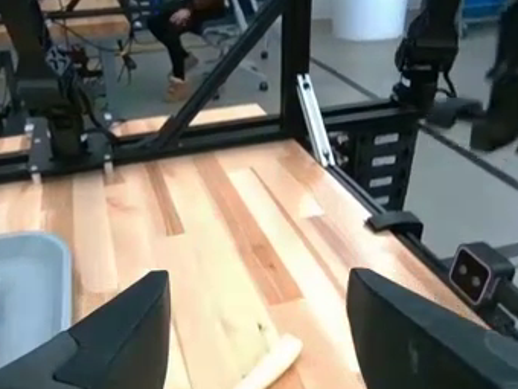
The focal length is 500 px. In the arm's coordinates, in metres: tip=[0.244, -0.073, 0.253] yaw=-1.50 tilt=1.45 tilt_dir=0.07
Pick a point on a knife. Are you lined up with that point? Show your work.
Knife: at (278, 360)
Spot straight below the gripper: below the image
Offset right in the image ≈ 0.031 m
Offset up in the image ≈ 0.220 m
Image right, in the arm's axes = (cos(yaw), sin(yaw)) = (cos(-1.50), sin(-1.50)) = (0.071, -0.997)
Image up, in the arm's axes = (-sin(yaw), cos(yaw)) = (0.997, 0.071)
Move = offset right · image right + offset up · image up = 0.031 · (0.071, -0.997) + 0.220 · (0.997, 0.071) = (0.222, -0.015) m
Target = tip + move = (0.244, -0.073) + (0.222, -0.015) = (0.466, -0.088) m
Distance to move = √(0.222² + (-0.015)²) = 0.223 m
Lined up (within 0.02 m)? 0.223 ≥ 0.02, so no
